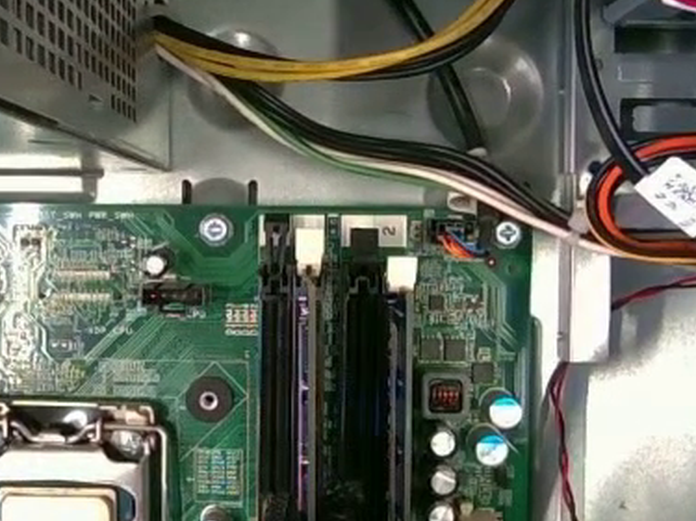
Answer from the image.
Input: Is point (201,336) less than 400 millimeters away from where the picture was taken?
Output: Yes.
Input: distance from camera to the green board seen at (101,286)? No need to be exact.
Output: Depth: 182 millimeters.
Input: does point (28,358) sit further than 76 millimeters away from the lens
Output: Yes.
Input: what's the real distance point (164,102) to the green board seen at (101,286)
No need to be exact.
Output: approx 49 millimeters
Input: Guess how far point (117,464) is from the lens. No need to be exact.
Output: Depth: 179 millimeters.
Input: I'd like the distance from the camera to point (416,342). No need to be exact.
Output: Approximately 186 millimeters.
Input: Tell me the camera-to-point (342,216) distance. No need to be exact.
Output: I'd say 183 millimeters.
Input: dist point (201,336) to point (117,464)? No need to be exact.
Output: Somewhere around 38 millimeters.
